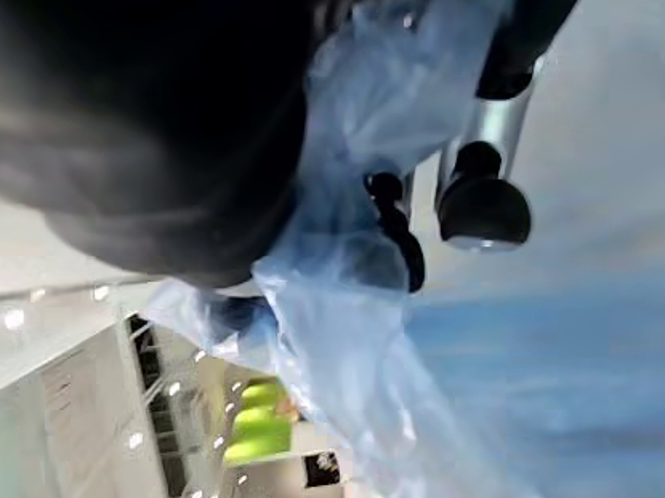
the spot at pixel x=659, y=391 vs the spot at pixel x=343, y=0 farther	the spot at pixel x=659, y=391
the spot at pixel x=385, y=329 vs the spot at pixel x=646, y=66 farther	the spot at pixel x=646, y=66
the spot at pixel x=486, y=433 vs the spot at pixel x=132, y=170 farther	the spot at pixel x=486, y=433
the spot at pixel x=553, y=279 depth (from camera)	9.1 in
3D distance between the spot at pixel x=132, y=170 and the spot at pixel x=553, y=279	8.2 in
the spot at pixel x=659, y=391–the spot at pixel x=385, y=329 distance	5.7 in
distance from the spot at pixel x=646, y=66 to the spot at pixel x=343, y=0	8.4 in
